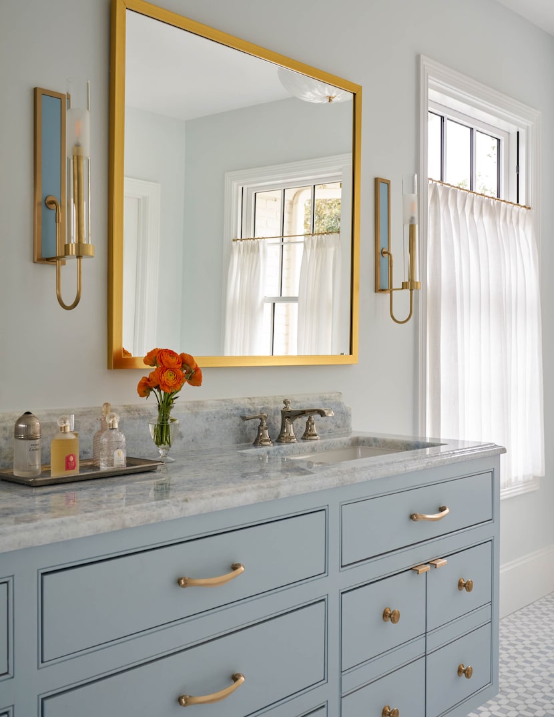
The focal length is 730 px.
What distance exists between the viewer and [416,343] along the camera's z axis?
114 inches

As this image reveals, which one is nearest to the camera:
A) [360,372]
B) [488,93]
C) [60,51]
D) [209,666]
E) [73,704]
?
[73,704]

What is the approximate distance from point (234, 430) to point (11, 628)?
3.65ft

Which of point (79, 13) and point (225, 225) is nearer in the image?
point (79, 13)

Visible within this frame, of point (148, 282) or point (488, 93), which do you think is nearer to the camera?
point (148, 282)

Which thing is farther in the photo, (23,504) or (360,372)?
(360,372)

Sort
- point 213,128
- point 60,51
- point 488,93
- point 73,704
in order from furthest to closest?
point 488,93, point 213,128, point 60,51, point 73,704

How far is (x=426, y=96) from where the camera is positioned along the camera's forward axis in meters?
2.90

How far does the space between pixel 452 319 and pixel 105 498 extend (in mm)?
2077

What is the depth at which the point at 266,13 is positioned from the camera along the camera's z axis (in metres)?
2.29

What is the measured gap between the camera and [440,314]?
302cm

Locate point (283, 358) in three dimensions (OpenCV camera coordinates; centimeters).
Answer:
(2, 0, 234)

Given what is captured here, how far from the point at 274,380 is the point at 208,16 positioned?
1.10 m

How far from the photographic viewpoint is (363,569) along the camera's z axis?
178cm

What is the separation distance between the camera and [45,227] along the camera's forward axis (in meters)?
1.72

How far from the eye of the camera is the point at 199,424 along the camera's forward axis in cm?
207

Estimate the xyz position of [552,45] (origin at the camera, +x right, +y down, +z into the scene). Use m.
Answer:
(1.42, -1.61, 3.76)

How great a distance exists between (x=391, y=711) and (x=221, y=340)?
1100mm

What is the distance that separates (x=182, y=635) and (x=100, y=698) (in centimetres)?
19

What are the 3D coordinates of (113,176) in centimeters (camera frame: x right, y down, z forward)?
(-42, -46, 186)

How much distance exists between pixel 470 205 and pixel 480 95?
19.2 inches

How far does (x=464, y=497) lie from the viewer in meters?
2.13

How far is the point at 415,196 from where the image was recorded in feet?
8.24
